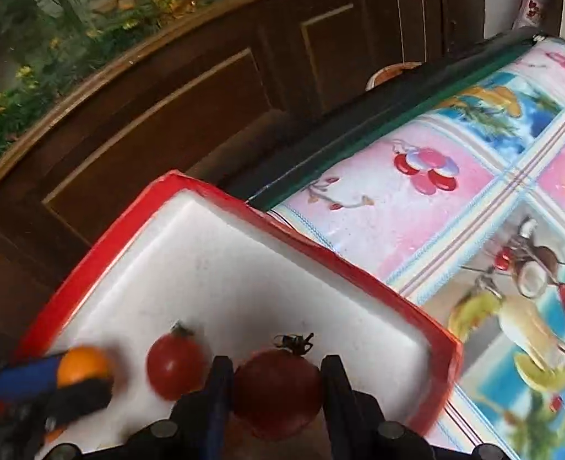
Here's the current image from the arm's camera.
What's the camera depth reading for the surface at <183, 247> (centimetres)? Leave out the unit. 21.5
how far away is the surface at <238, 46> from the surface at <183, 247>
In centimetres, please. Leave out the unit. 79.9
What distance separates the surface at <238, 46> from the camera (centimetres)? Leave out the unit. 82.3
The surface at <483, 384> and the surface at <483, 256>: which is further from the camera? surface at <483, 256>
How far off is the surface at <483, 256> from the surface at <483, 384> (centimetres)? Leave out the unit. 7.4
The surface at <58, 350> — depth (centimetres)? Leave out the unit. 18.8
Range to the surface at <484, 121> (centimetres)? Leave out the unit. 22.6
i need the depth for the surface at <293, 260>
In centimetres, please. Leave out the unit. 18.7
